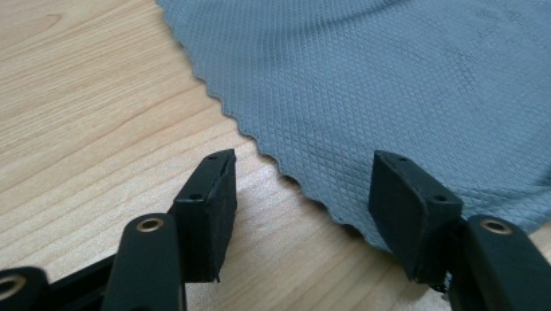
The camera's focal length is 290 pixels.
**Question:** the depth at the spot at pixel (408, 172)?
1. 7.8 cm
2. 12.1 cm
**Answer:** 1. 7.8 cm

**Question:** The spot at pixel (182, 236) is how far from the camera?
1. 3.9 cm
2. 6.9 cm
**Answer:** 2. 6.9 cm

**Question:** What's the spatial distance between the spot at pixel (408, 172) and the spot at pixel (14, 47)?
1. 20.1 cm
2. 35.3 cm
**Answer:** 1. 20.1 cm

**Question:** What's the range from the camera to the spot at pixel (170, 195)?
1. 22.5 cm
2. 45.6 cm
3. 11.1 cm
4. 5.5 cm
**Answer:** 3. 11.1 cm

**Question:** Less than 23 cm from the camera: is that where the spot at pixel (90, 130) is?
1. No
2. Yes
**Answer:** 2. Yes

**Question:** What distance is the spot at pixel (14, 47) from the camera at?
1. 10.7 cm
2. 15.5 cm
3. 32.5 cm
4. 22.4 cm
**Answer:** 2. 15.5 cm

